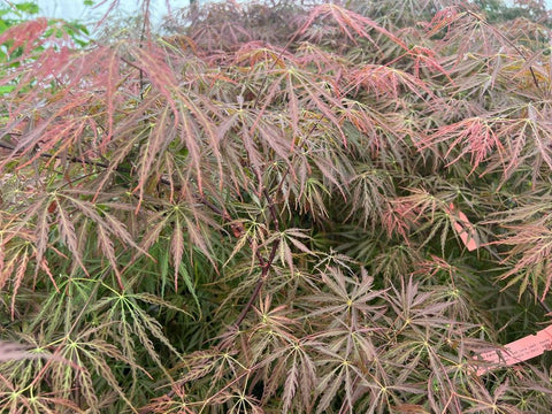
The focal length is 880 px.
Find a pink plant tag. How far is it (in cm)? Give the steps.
Location: (464, 228)
Edges: (450, 204), (475, 248)
Apparent size = √((475 − 450)² + (248 − 204)²) = 51 px
Physical size ≈ 7.5 cm
Depth = focal length × physical size / apparent size = 880 × 7.5 / 51 = 129.4 cm
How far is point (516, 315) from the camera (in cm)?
129.8
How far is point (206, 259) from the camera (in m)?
1.201
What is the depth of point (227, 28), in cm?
163.3
